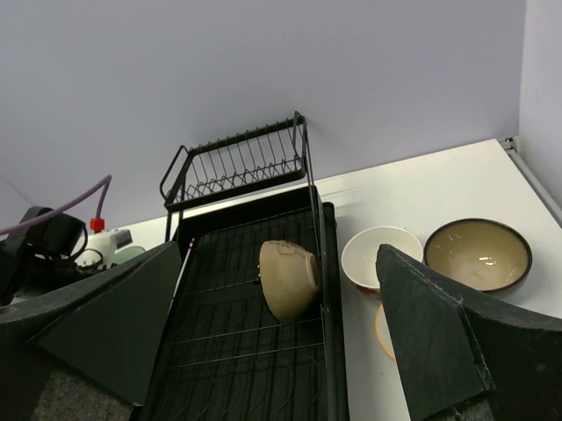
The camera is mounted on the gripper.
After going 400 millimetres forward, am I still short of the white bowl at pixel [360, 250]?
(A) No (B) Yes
A
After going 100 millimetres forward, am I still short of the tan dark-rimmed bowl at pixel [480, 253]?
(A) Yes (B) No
A
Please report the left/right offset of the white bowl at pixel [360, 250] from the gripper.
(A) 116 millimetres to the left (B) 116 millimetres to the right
B
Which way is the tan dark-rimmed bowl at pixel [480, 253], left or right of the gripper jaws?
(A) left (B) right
B
